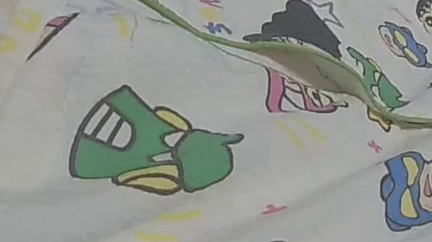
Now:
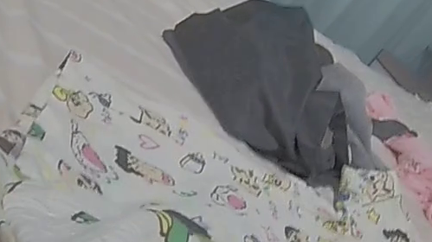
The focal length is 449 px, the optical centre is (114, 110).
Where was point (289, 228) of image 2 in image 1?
[425, 5]
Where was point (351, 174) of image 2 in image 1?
out of view
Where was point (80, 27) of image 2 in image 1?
out of view
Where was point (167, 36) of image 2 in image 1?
out of view
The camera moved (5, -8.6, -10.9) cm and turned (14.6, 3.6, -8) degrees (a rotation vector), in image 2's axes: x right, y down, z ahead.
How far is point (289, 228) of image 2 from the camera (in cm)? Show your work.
Match in image 1: (425, 5)
Lens distortion: too large to triangulate
Estimated depth ≈ 44.5 cm
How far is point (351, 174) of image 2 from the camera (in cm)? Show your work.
Match in image 1: out of view, so can't triangulate
Estimated depth ≈ 57.3 cm
